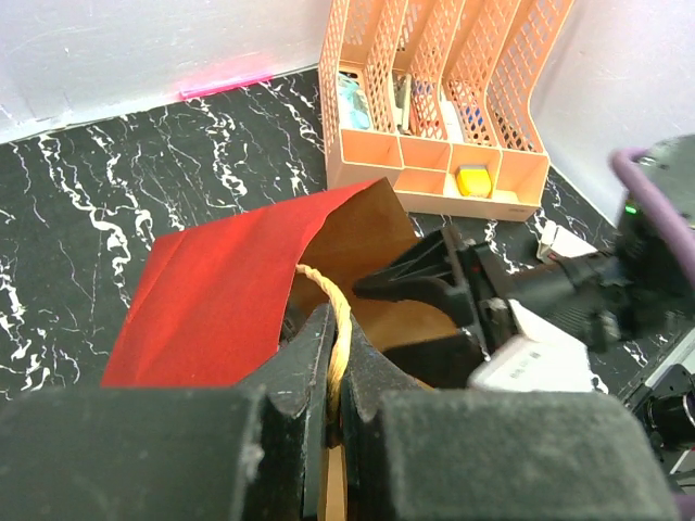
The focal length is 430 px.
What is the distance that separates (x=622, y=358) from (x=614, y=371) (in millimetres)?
30

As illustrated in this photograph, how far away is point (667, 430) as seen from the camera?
0.524 meters

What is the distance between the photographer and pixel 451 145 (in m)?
0.599

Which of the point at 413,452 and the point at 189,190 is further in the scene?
the point at 189,190

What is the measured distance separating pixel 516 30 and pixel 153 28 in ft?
1.864

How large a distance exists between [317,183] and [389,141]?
0.390 ft

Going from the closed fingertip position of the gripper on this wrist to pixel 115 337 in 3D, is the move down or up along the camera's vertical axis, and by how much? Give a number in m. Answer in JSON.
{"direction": "down", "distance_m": 0.060}

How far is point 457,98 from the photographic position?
2.493 feet

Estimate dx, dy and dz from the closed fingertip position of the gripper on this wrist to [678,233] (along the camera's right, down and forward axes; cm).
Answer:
(13.9, -3.1, 2.1)

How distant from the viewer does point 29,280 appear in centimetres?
46.0

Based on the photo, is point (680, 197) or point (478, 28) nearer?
point (680, 197)

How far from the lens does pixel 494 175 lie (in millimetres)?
629

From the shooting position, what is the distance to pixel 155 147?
1.943 ft

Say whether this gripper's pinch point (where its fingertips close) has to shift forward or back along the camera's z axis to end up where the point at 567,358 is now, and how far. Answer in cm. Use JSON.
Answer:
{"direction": "forward", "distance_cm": 3.6}

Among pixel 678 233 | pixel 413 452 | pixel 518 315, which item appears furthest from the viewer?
pixel 518 315

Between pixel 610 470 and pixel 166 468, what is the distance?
0.032 m

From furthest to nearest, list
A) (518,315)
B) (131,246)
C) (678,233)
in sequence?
1. (131,246)
2. (518,315)
3. (678,233)

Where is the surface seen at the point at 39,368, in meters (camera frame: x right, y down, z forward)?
(-0.299, 0.105, 0.420)

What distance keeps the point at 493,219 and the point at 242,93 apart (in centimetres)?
44.8

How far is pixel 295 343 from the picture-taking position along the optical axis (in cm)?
10.7

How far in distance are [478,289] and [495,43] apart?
56.6cm

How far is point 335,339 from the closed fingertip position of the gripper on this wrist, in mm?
31

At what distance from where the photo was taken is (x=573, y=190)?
752 mm

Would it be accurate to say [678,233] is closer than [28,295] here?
Yes

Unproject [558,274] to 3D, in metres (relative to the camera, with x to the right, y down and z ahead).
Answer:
(0.124, 0.006, 0.240)

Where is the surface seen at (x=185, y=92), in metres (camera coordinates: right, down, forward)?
(-0.238, -0.263, 0.652)

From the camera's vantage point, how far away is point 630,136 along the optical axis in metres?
0.692
